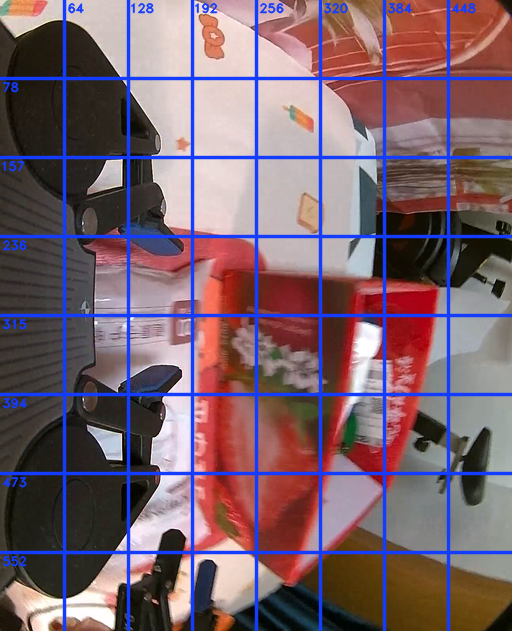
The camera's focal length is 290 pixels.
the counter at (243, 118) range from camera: 9 inches
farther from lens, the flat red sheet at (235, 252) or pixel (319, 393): the flat red sheet at (235, 252)
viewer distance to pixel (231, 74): 9 inches
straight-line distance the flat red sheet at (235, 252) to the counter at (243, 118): 5 inches
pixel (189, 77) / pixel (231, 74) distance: 2 inches
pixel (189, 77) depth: 8 inches
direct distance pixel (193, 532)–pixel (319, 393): 9 inches
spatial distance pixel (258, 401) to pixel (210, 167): 8 inches
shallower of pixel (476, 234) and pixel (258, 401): pixel (258, 401)
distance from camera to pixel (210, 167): 9 inches
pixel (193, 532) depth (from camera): 10 inches
